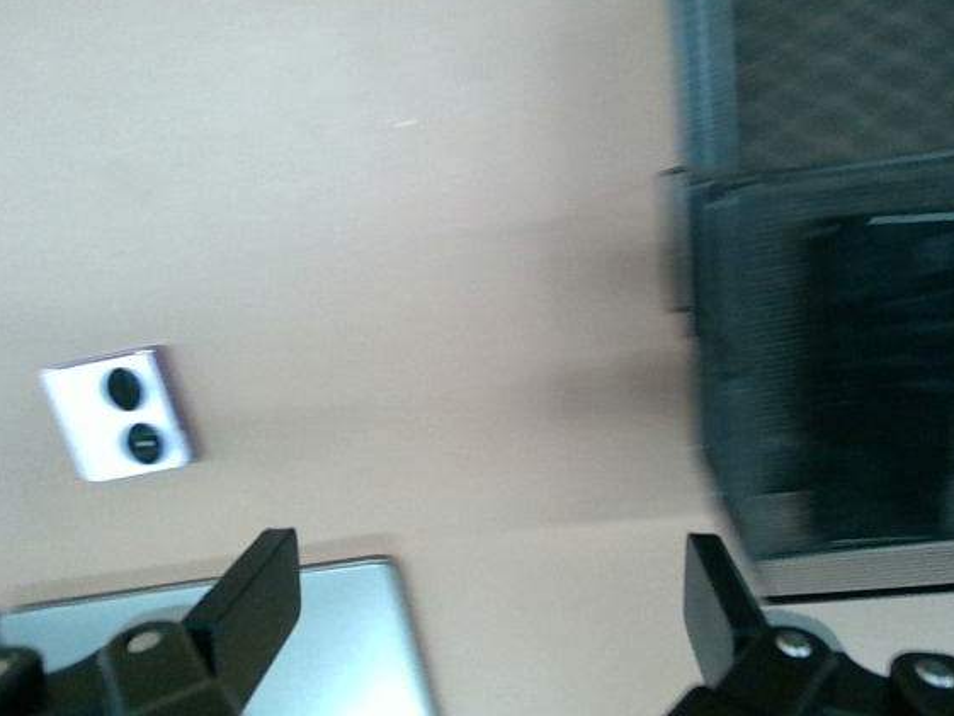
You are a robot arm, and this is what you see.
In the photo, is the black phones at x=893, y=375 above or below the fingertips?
above
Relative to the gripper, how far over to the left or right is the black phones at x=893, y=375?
174 mm to the right
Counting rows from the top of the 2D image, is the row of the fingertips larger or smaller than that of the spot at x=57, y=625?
smaller
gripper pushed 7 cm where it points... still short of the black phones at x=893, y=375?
yes
